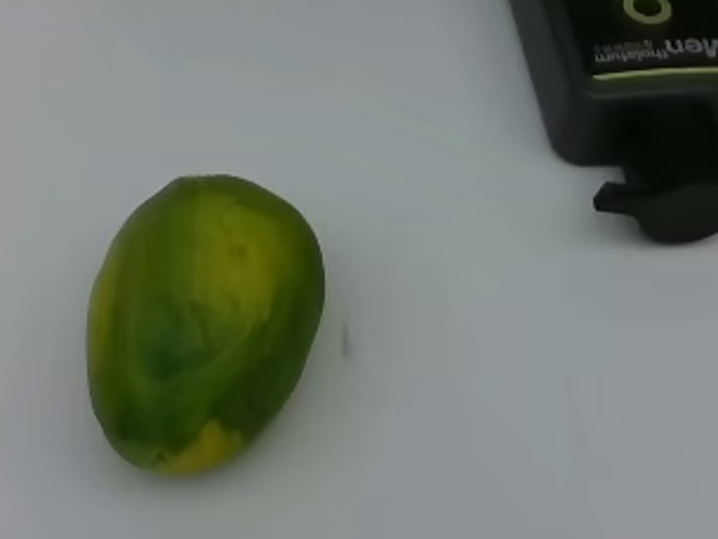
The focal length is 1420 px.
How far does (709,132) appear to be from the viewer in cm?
44.3

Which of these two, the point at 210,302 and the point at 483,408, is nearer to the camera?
the point at 210,302

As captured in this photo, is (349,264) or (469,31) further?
(469,31)

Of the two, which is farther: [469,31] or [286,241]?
[469,31]

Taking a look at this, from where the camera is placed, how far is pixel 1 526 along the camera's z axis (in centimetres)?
38.1

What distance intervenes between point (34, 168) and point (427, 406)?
14.5 centimetres

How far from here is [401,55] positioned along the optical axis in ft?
1.595

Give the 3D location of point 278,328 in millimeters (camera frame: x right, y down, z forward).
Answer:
(-20, 15, 365)

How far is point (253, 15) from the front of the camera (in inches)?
19.28

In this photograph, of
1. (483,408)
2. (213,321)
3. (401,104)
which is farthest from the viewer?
(401,104)

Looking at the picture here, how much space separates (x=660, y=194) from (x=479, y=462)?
0.318ft

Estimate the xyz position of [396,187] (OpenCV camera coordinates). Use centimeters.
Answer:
(1.2, -2.6, 45.5)

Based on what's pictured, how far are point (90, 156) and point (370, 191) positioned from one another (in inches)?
3.53

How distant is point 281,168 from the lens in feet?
1.491

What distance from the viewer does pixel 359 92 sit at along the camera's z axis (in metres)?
0.475

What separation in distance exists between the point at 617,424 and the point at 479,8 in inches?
6.51

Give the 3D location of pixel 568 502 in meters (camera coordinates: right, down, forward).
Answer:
(0.058, 0.064, 0.399)

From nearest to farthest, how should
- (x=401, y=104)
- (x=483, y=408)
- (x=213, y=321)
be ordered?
1. (x=213, y=321)
2. (x=483, y=408)
3. (x=401, y=104)

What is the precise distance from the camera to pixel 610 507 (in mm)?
400

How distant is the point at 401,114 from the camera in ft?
1.547

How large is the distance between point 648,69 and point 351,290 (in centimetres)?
11.5

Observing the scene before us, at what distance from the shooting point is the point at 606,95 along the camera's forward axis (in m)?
0.437

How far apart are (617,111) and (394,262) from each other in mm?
83
